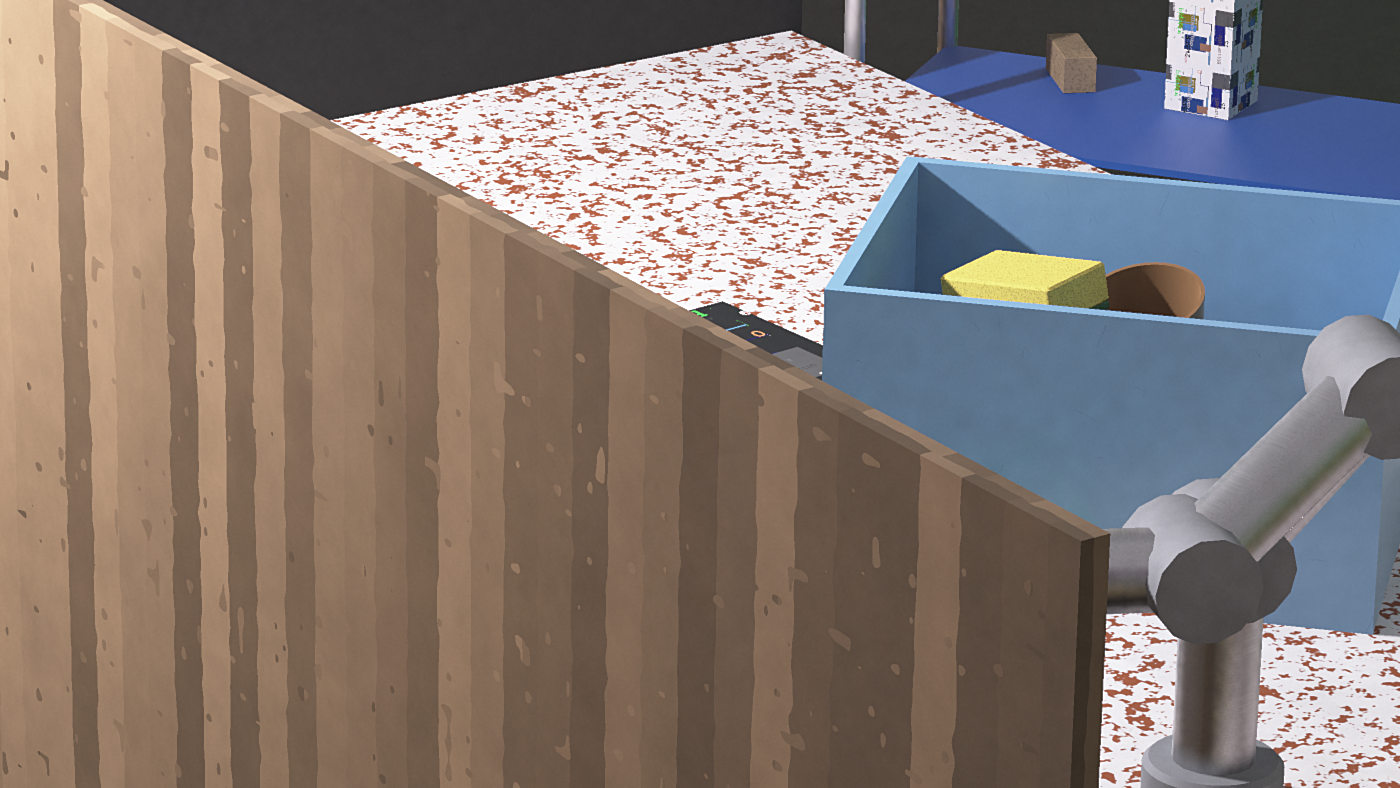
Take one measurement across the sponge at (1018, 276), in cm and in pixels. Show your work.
Physical size ≈ 11.4 cm
Edges: (953, 270), (1106, 285)
Size in pixels = √((1106 - 953)² + (285 - 270)²) = 154 px
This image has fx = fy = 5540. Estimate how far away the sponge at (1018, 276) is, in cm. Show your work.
Distance = focal length · physical size / size in pixels = 5540 · 11.4 / 154 = 410.1 cm
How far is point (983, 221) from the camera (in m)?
4.167
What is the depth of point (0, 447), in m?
4.062
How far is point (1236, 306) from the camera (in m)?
4.145
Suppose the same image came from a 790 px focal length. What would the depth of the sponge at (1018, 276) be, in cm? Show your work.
Distance = focal length · physical size / size in pixels = 790 · 11.4 / 154 = 58.5 cm
